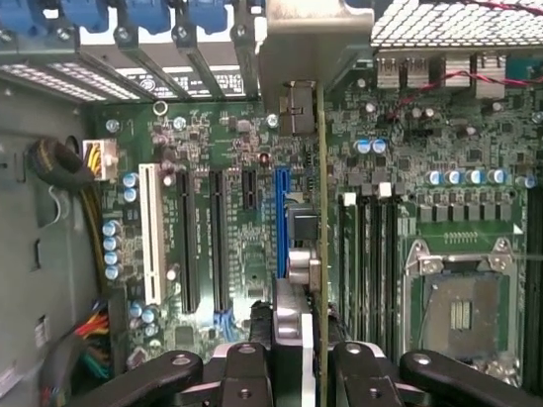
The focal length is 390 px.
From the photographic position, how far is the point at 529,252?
25.3cm

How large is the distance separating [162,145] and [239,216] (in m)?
0.066

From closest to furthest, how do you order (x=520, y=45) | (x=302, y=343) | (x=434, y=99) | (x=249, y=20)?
(x=302, y=343) < (x=249, y=20) < (x=520, y=45) < (x=434, y=99)

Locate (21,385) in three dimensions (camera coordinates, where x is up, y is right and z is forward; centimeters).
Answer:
(-8.2, -11.3, 17.6)

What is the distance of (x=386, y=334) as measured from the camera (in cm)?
25.6

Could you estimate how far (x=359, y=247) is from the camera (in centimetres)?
24.9

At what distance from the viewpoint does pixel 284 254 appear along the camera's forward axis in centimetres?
24.0

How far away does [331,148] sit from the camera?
0.806 feet

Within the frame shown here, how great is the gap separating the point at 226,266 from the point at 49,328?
0.333ft

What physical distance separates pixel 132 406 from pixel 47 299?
144 mm

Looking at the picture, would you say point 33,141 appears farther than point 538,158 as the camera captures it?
No

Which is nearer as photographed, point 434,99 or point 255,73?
point 255,73

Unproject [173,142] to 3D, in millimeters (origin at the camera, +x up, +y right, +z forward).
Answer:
(38, -61, 243)

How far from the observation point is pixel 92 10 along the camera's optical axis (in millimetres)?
121

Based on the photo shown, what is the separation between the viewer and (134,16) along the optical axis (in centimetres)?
12.2

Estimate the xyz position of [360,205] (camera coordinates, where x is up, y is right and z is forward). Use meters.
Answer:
(-0.001, 0.054, 0.238)

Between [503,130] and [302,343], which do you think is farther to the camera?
[503,130]

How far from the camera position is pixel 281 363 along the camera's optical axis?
4.34 inches

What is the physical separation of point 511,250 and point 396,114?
0.120 meters

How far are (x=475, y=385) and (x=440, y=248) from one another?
0.177 meters

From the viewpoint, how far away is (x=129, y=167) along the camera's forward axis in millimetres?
244

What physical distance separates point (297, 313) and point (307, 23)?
82mm

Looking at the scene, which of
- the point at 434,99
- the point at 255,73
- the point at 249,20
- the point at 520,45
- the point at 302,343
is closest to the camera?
the point at 302,343
